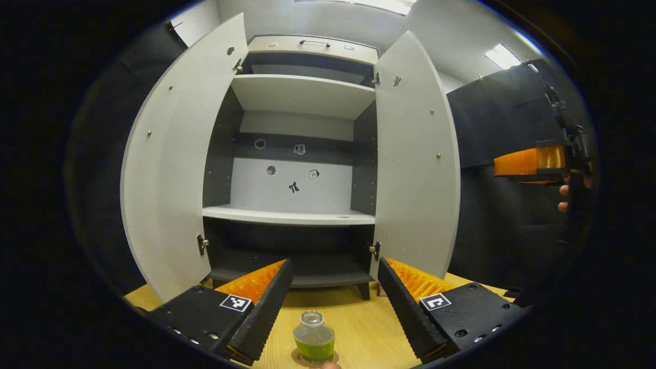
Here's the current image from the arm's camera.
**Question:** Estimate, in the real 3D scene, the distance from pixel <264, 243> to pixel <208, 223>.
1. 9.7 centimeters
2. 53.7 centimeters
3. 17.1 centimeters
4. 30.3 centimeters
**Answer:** 4

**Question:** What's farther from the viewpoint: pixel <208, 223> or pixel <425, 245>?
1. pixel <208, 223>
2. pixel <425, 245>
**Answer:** 1

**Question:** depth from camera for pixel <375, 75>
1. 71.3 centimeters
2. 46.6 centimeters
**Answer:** 2

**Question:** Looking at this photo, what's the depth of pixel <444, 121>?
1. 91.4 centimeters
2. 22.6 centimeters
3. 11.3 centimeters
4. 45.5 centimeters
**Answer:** 2

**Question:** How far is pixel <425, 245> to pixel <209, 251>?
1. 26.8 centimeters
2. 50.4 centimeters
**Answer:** 2

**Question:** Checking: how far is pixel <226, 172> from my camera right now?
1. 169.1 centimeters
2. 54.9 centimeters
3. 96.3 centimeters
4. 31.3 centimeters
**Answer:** 2

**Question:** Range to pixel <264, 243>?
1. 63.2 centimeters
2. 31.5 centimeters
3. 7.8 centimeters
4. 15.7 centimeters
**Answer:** 1

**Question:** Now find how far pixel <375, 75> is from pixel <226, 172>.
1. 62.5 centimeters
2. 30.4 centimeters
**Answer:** 1

